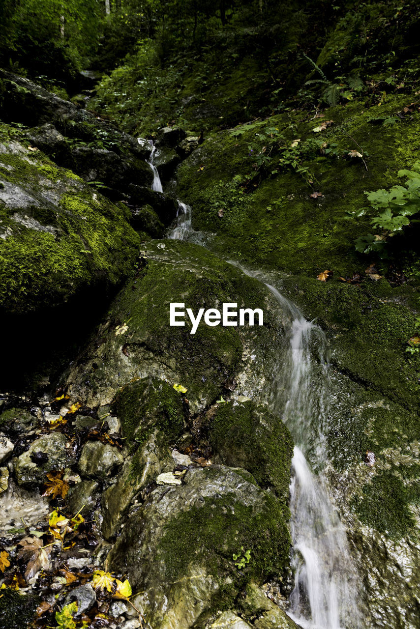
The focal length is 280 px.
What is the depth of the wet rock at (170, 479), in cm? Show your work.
Edges: (155, 479), (180, 479)
Real size ≈ 22.9 cm
Size in pixels = 180 − 155 = 25 px
Distance from the camera = focal length × real size / size in pixels = 280 × 22.9 / 25 = 256.5 cm
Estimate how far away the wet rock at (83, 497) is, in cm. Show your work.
Edges: (86, 480), (86, 514)
Real size ≈ 31.8 cm
Size in pixels = 514 − 480 = 34 px
Distance from the camera = focal length × real size / size in pixels = 280 × 31.8 / 34 = 261.9 cm
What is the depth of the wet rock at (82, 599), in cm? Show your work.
Edges: (65, 603), (92, 586)
Real size ≈ 20.8 cm
Size in pixels = √((92 − 65)² + (603 − 586)²) = 32 px
Distance from the camera = focal length × real size / size in pixels = 280 × 20.8 / 32 = 182.0 cm
